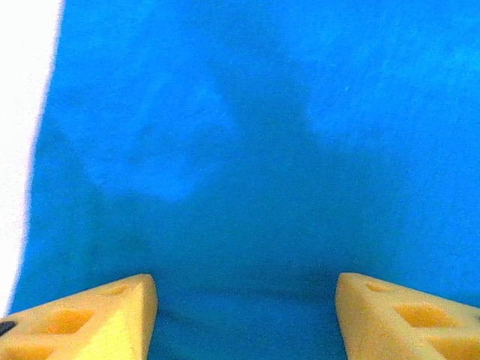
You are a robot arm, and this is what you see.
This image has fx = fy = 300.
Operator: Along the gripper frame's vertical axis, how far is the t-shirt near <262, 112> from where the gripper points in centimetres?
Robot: 5.3 up
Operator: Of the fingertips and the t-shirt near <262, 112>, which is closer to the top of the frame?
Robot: the t-shirt near <262, 112>
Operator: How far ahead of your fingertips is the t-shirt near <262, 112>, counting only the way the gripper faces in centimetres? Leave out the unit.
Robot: 1.5
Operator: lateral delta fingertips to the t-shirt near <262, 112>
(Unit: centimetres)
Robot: 0.5 right
